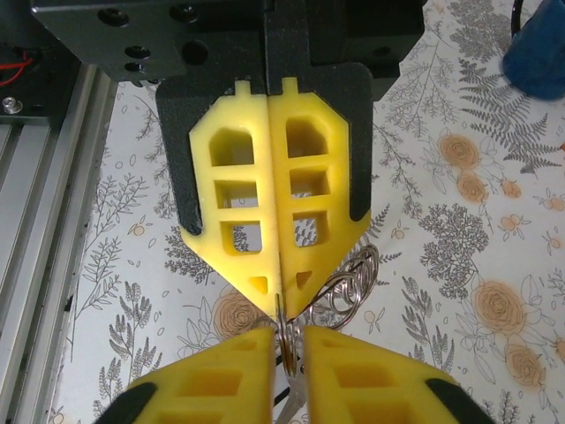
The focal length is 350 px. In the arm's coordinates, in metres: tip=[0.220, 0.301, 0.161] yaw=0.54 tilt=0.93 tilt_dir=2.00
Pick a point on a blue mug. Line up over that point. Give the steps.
Blue mug: at (534, 59)
Where the gripper would land: (255, 372)
Gap right in the image ~ 0.272 m
Gap up in the image ~ 0.284 m
Image right, in the arm's axes = (cos(yaw), sin(yaw)) = (cos(0.54), sin(0.54)) = (0.858, 0.514)
Image up, in the arm's axes = (-sin(yaw), cos(yaw)) = (-0.514, 0.858)
Move = gap right * image right + gap up * image up = 0.272 * (0.858, 0.514) + 0.284 * (-0.514, 0.858) = (0.087, 0.383) m
New position = tip + move = (0.220, 0.301) + (0.087, 0.383) = (0.307, 0.684) m
Length of the move = sqrt(0.087**2 + 0.383**2) = 0.393 m
Lined up before the move (within 0.02 m)? 0.393 >= 0.02, so no
